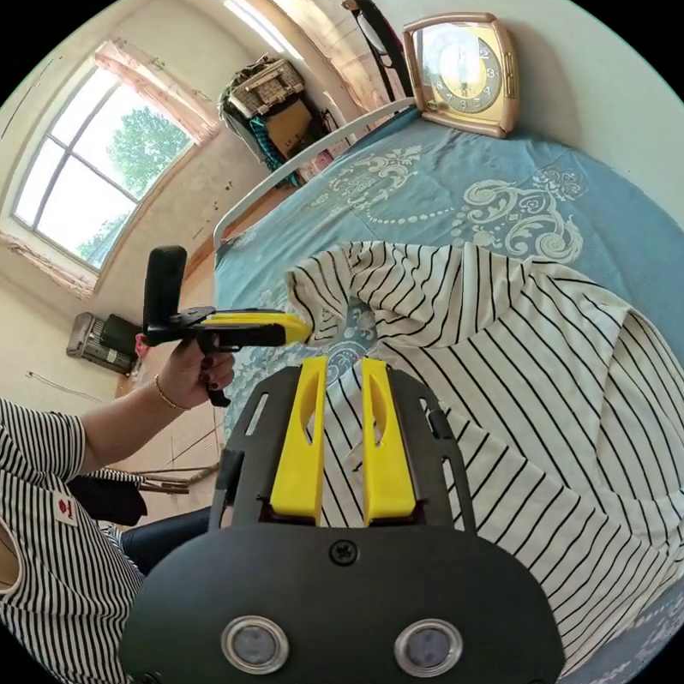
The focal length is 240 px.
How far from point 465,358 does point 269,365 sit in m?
0.317

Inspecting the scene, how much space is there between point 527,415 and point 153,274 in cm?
41.3

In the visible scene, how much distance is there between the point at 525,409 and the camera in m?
0.204

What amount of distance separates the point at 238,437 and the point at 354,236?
1.547ft

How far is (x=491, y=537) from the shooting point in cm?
15.7

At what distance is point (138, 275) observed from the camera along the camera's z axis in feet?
8.229

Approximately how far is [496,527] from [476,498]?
0.128 ft

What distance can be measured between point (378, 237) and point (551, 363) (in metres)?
0.352

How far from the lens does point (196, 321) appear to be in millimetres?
219

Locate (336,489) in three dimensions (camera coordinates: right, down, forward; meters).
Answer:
(-0.007, 0.182, 0.262)

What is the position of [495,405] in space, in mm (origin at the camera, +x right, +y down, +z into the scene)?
(166, 64, 223)

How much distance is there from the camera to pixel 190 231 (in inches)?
97.90

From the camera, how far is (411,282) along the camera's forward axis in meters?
0.341

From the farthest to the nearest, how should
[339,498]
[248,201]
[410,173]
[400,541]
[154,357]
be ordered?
[154,357] > [248,201] > [410,173] > [339,498] > [400,541]

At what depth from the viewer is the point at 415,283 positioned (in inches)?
13.24

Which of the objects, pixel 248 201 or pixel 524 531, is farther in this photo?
pixel 248 201

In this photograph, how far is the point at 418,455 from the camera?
0.228ft

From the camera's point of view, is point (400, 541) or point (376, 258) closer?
point (400, 541)

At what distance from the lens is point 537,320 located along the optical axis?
0.237 m

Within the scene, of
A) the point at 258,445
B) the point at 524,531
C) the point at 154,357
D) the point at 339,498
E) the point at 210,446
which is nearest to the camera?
the point at 258,445

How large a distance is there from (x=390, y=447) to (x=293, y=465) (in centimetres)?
3.1

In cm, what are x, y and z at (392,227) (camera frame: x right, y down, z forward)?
(9.5, -21.9, 43.0)

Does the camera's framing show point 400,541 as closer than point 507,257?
Yes
